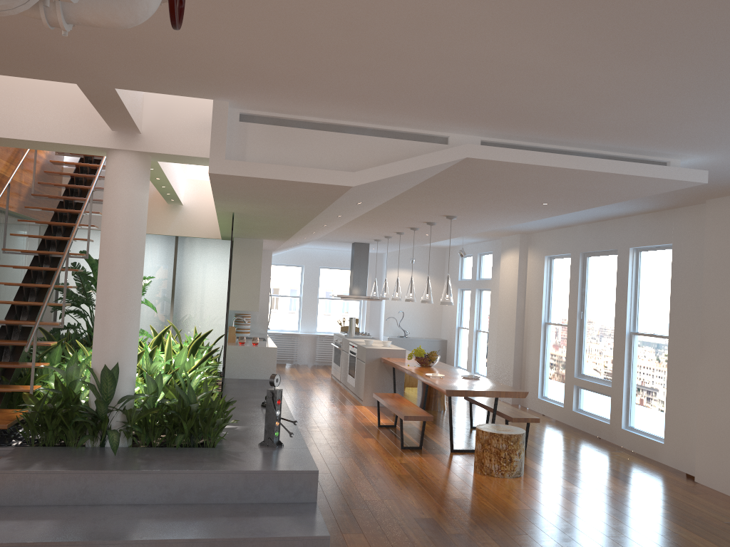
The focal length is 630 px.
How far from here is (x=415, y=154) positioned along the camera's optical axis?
4.16 m

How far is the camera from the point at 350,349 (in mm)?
10236

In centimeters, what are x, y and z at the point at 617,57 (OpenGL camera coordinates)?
(111, 95, -278)

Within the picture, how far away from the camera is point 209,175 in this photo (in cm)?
384

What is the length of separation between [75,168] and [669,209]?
23.0 ft

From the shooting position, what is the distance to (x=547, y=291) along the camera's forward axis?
9470mm

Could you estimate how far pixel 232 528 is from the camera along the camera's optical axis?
150 inches

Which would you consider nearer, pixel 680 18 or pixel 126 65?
pixel 680 18

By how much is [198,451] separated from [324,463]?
158cm

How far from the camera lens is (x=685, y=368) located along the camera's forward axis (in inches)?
253

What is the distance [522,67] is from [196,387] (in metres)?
3.87

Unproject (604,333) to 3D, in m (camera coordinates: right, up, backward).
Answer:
(3.03, -0.76, -7.98)

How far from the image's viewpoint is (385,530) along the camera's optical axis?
14.1ft

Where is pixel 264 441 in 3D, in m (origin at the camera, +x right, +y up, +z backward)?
(-0.79, -1.32, -4.95)

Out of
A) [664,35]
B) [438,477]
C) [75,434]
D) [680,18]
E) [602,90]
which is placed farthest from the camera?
[438,477]

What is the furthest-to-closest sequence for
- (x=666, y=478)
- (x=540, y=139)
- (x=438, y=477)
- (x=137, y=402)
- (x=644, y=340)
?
(x=644, y=340) → (x=666, y=478) → (x=438, y=477) → (x=137, y=402) → (x=540, y=139)

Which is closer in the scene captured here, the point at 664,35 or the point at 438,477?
the point at 664,35

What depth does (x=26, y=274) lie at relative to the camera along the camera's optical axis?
6.26 meters

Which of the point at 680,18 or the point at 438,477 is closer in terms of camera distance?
the point at 680,18

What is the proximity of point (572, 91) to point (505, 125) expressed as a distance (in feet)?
2.39

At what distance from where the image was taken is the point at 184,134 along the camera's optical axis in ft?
15.8

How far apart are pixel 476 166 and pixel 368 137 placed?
0.80 meters

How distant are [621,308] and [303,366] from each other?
747 centimetres
